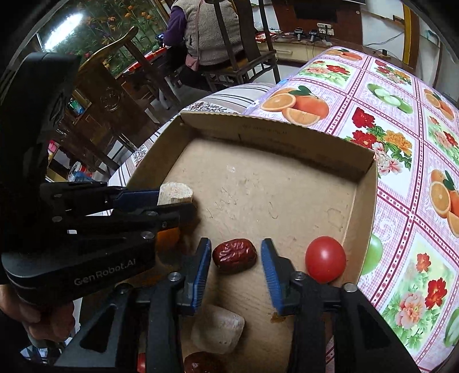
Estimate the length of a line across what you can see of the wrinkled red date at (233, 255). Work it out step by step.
Actual size ~ 3.1 cm
Opposite edges: (214, 262), (255, 249)
Size in pixels = sqrt((255 - 214)**2 + (262 - 249)**2) = 43 px
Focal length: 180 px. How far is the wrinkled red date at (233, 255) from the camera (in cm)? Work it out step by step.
Distance = focal length * actual size / size in pixels = 180 * 3.1 / 43 = 13.0 cm
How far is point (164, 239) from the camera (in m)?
0.136
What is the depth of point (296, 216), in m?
0.138
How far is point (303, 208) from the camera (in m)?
0.139
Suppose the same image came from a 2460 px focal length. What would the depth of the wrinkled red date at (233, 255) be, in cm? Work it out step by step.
Distance = focal length * actual size / size in pixels = 2460 * 3.1 / 43 = 177.3 cm
